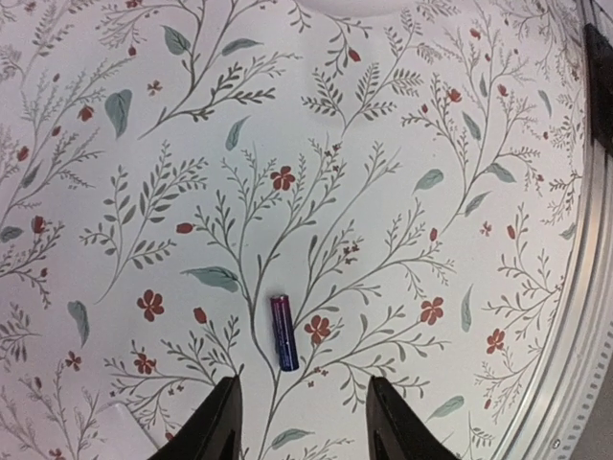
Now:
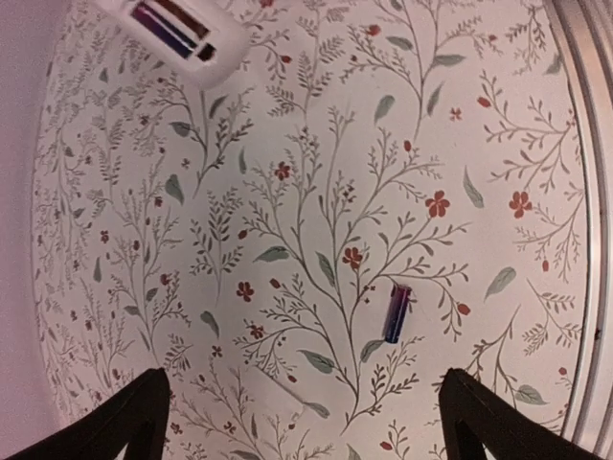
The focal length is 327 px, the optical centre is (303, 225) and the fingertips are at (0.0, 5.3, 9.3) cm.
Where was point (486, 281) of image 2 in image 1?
[436, 403]
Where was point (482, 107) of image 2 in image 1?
[508, 236]
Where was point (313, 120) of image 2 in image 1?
[351, 142]
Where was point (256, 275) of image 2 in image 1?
[177, 292]
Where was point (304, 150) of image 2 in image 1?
[322, 170]
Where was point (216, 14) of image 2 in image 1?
out of view
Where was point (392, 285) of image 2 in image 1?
[347, 376]
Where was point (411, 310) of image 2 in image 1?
[354, 410]
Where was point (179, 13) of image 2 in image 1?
out of view
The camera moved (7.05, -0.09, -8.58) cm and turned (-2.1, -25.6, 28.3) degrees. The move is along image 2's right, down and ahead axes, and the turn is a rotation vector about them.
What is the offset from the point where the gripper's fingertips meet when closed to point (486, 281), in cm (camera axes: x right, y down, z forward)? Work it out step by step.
Match in image 1: (436, 403)
Lens distortion: too large to triangulate
Depth ≈ 20.7 cm
Right of the camera ≈ 13.0 cm
Down from the camera ≈ 4.0 cm
From the fingertips = (right, down, depth) - fingertips = (13.0, 4.0, 20.7) - (0.0, 5.3, 9.3) = (13.0, -1.3, 11.4) cm
Is that point where the fingertips would close? no
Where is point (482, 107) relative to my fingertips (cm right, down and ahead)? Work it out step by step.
Match in image 1: (508, 236)
Lens distortion: large, but it mostly cancels out here
Corrected for the turn = (508, 236) rotated by (2.1, 25.6, -28.3) degrees = (773, 23)
Parallax in x = 773 - 482 = 291 px
Pixels from centre = 773 - 303 = 470 px
Depth = (focal length · move right - pixels from centre · move ahead) / parallax = (327 · 7.05 - 470 · (-8.58)) / 291 = (2305.35 - (-4032.6)) / 291 = 6337.95 / 291 = 21.8 cm
Right of the camera ≈ 13.9 cm
Down from the camera ≈ -9.1 cm
From the fingertips = (right, down, depth) - fingertips = (13.9, -9.1, 21.8) - (0.0, 5.3, 9.3) = (13.9, -14.4, 12.5) cm
Is that point where the fingertips would close? no
